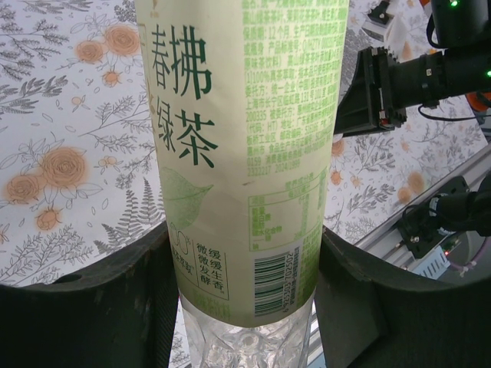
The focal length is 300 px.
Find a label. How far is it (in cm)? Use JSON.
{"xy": [242, 74], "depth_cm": 6.2}
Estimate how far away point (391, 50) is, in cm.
39.0
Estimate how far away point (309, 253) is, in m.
0.096
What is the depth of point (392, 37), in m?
0.388
